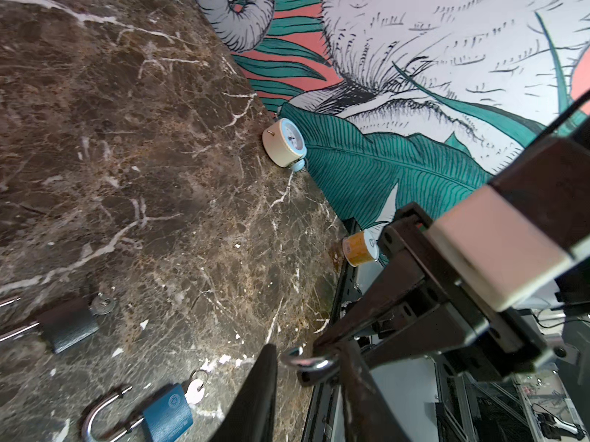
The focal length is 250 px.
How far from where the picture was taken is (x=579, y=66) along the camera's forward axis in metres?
0.417

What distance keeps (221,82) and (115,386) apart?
0.464 metres

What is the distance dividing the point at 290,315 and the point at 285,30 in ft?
1.847

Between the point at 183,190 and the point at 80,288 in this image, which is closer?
the point at 80,288

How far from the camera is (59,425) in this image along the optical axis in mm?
194

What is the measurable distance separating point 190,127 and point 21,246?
9.48 inches

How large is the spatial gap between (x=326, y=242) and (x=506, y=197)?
0.501 m

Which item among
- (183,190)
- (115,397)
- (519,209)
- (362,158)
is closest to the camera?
(519,209)

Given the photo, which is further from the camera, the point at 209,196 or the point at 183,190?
the point at 209,196

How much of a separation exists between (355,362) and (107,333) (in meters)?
0.245

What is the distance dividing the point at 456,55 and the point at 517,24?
0.097m

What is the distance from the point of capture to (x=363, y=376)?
7.4 cm

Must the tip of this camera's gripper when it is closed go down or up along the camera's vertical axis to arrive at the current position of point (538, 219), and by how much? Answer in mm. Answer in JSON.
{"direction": "up", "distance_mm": 48}

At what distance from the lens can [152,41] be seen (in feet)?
1.265

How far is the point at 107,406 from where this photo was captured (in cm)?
21.7

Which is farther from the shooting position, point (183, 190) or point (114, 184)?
point (183, 190)

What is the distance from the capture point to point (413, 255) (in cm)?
14.5

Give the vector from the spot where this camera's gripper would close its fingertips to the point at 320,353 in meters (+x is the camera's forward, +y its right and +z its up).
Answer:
(0.047, 0.011, -0.022)

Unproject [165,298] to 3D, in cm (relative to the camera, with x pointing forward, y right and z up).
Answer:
(27.7, -13.9, -7.8)

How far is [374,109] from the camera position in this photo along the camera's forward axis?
571 millimetres

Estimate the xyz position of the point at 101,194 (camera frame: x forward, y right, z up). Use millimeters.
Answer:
(264, -199, 26)

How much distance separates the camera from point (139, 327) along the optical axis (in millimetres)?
251

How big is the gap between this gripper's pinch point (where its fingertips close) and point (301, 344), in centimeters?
33.6

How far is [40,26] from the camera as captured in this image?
0.896 ft

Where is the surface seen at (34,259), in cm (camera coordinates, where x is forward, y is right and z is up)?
(21.2, -21.1, -2.9)

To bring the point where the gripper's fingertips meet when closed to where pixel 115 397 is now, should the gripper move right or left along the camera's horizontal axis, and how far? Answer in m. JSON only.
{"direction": "left", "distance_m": 0.152}

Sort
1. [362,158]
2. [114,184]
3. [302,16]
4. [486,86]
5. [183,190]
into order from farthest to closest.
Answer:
[362,158], [302,16], [486,86], [183,190], [114,184]
